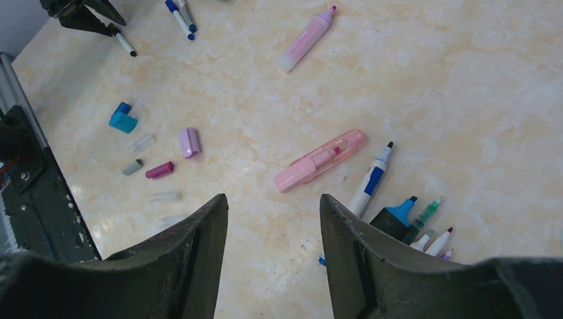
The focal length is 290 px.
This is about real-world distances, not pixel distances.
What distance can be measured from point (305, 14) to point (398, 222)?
28.9 centimetres

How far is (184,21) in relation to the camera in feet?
1.502

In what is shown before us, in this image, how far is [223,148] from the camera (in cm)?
36.9

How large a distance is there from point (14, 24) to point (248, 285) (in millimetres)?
787

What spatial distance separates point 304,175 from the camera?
30.6 cm

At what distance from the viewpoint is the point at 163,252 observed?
7.5cm

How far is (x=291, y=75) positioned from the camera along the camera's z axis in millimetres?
363

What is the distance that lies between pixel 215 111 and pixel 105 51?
0.297 meters

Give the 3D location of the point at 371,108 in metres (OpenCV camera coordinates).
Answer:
(0.098, -0.058, 0.314)

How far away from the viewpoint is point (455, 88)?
0.946ft

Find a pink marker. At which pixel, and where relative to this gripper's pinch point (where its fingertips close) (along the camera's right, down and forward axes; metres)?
(304,40), offset (0.032, -0.172, 0.210)

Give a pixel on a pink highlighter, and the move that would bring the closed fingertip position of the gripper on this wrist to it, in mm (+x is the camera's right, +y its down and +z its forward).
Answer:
[321,160], offset (46, -22, 157)

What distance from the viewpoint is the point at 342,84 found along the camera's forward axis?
0.334 meters

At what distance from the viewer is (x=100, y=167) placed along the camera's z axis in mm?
440

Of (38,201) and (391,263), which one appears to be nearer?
(391,263)

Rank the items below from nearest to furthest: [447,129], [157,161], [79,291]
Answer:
[79,291] < [447,129] < [157,161]

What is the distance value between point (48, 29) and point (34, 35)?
0.095 metres

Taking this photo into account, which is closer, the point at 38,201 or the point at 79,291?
the point at 79,291

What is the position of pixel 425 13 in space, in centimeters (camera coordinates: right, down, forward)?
(16.3, -16.7, 32.2)
